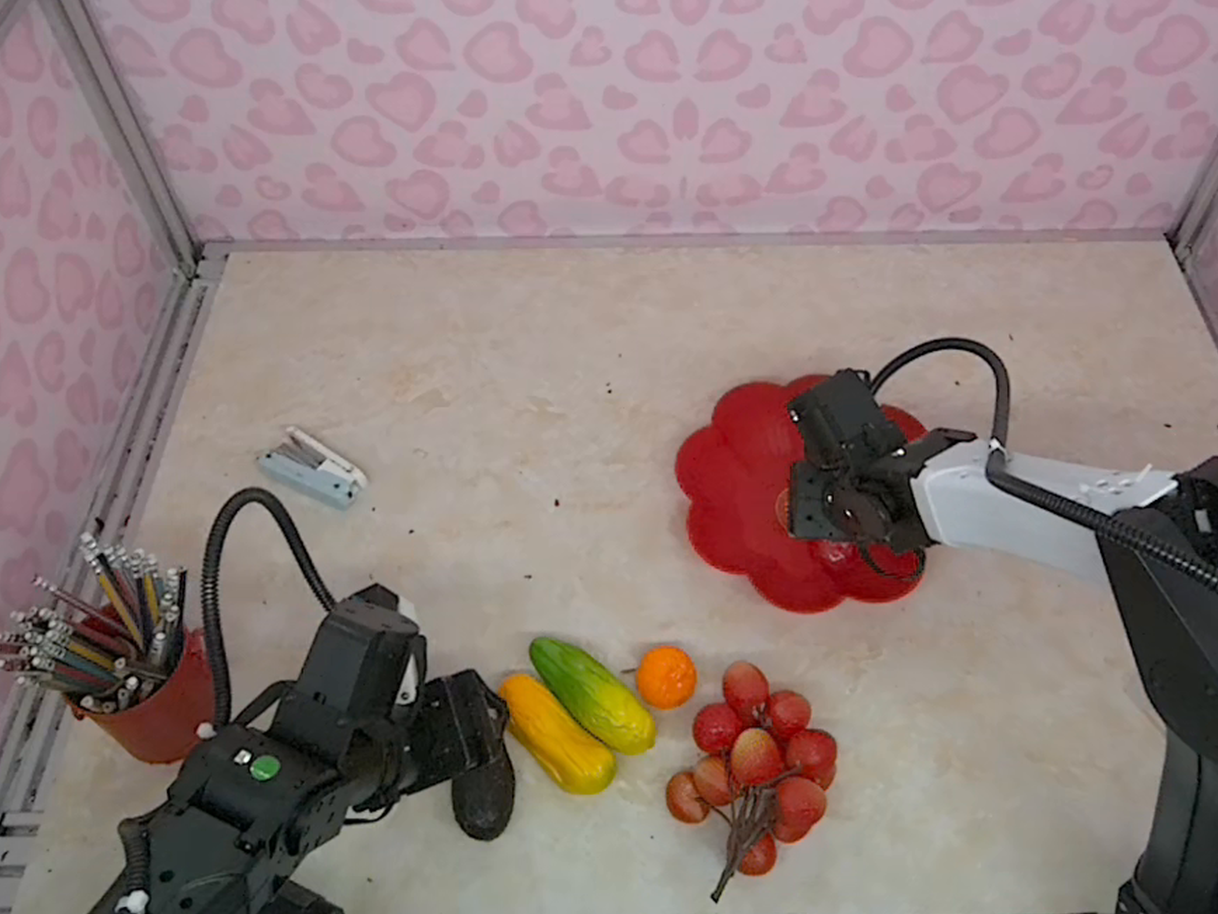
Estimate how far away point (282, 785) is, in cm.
58.0
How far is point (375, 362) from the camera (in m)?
1.13
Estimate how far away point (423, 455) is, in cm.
105.3
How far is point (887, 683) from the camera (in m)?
0.90
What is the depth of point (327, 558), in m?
0.99
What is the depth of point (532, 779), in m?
0.85
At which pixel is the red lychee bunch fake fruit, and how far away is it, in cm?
(761, 768), 76.6 cm
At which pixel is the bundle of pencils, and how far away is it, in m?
(104, 642), 0.808 m
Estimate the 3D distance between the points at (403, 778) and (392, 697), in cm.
7.3
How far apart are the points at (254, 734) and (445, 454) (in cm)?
45.9
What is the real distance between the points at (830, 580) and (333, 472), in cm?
47.9
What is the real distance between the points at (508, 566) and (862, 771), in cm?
35.5
